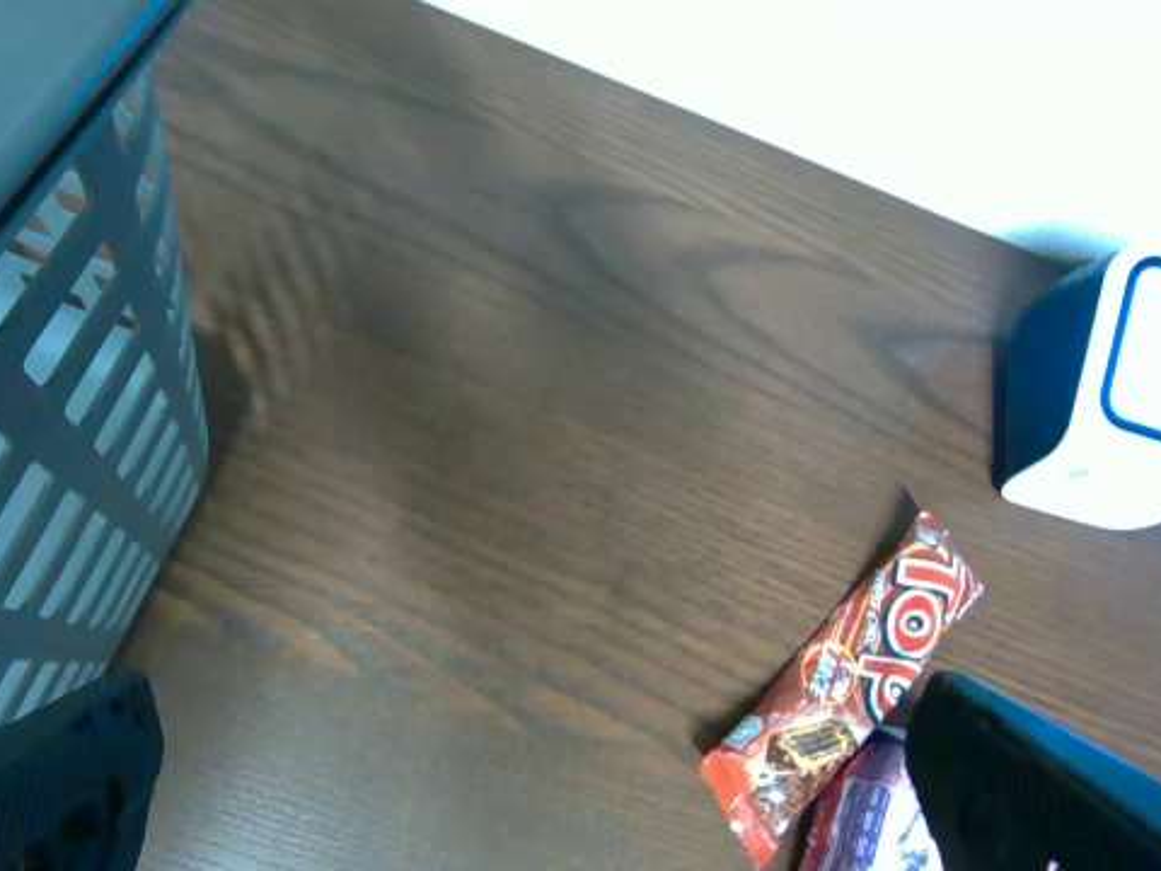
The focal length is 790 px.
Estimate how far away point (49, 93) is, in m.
0.10
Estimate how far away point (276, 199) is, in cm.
37.9
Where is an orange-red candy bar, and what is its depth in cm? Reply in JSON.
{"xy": [772, 765], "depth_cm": 32.7}
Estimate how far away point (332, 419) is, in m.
0.35
